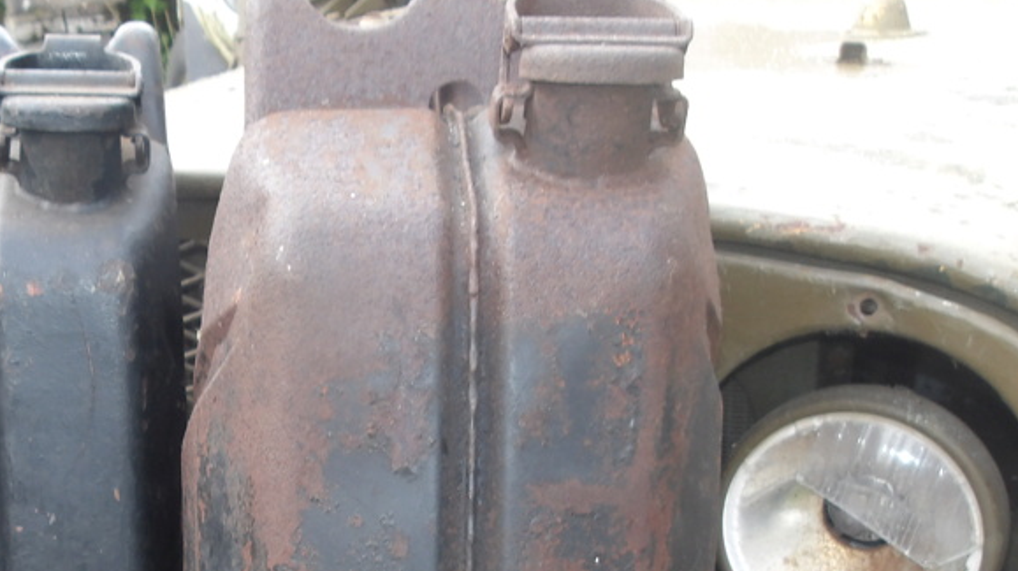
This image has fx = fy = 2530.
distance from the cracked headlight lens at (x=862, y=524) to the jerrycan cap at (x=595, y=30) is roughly 0.34 metres
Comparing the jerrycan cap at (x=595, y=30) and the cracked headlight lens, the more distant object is the cracked headlight lens.
